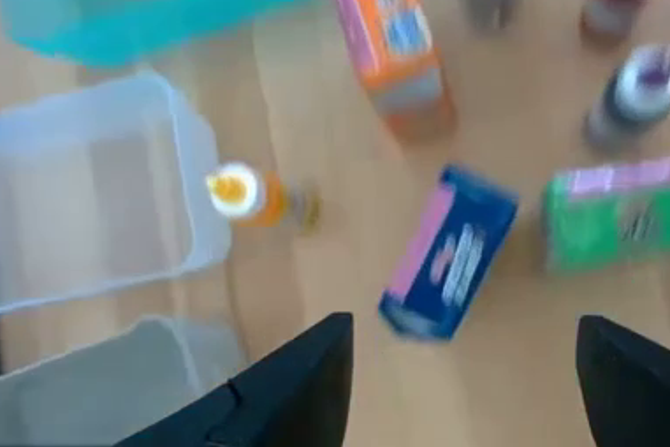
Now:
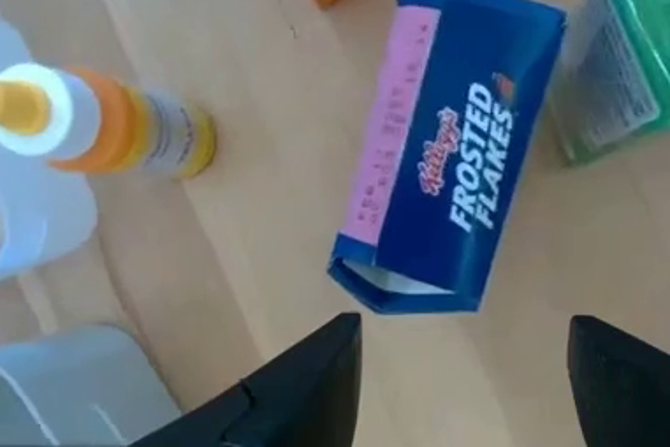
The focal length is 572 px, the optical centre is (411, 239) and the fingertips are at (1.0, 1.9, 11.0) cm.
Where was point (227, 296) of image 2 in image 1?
[302, 314]
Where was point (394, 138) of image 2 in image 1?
[422, 248]
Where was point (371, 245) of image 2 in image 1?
[401, 300]
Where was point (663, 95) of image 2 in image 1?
[564, 250]
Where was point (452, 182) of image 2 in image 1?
[446, 276]
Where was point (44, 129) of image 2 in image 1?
[241, 203]
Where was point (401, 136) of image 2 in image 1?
[426, 248]
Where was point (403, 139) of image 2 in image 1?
[427, 250]
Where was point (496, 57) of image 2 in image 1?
[478, 219]
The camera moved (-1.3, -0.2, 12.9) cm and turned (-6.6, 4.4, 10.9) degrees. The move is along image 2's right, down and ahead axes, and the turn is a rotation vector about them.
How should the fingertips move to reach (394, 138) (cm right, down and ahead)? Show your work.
In image 1: (422, 248)
Lens distortion: small
Without the rotation = (422, 248) rotated by (6.6, -4.4, -10.9) degrees = (373, 184)
Shift in y = 184 - 138 = 46 px
Pixels from centre = 184 - 239 = -55 px
Depth = (focal length * move down - pixels from centre * move ahead) / shift = (572 * (-0.2) - (-55) * 12.9) / 46 = (-114.4 - (-709.5)) / 46 = 595.1 / 46 = 12.9 cm
Right of the camera = (x - centre x) * depth / focal length = (394 - 411) * 12.9 / 572 = -0.4 cm
Down from the camera = (y - centre y) * depth / focal length = (138 - 239) * 12.9 / 572 = -2.3 cm
Offset = (right, down, depth) - fingertips = (-0.4, -2.3, 12.9) - (1.0, 1.9, 11.0) = (-1.4, -4.2, 1.9) cm
Between the fingers? no
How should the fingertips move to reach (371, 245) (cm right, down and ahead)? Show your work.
In image 1: (401, 300)
Lens distortion: small
Without the rotation = (401, 300) rotated by (6.6, -4.4, -10.9) degrees = (363, 239)
Shift in x = 363 - 371 = -8 px, too small to triangulate
Depth ~ 13.0 cm
Right of the camera = (x - centre x) * depth / focal length = (371 - 411) * 13.0 / 572 = -0.9 cm
Down from the camera = (y - centre y) * depth / focal length = (245 - 239) * 13.0 / 572 = 0.1 cm
Offset = (right, down, depth) - fingertips = (-0.9, 0.1, 13.0) - (1.0, 1.9, 11.0) = (-1.9, -1.8, 2.0) cm
Between the fingers? no
